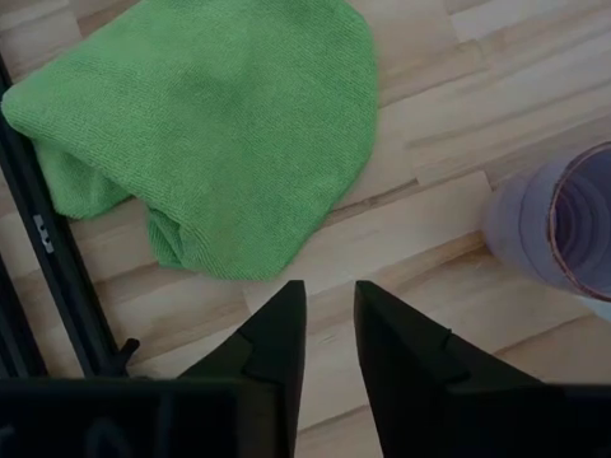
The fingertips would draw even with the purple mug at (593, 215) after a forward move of 16.7 cm.
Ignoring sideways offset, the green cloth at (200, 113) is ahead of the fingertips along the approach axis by 18.9 cm.
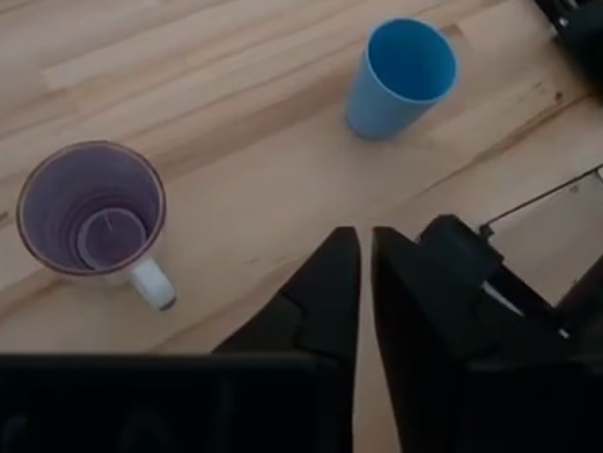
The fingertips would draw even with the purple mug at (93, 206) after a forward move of 25.4 cm.
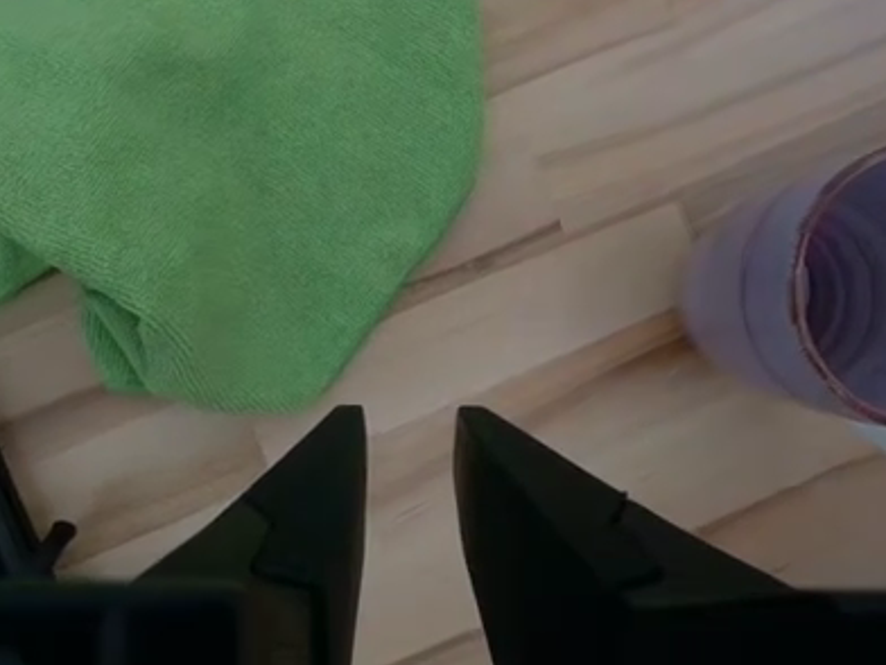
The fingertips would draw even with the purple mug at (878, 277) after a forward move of 16.7 cm.
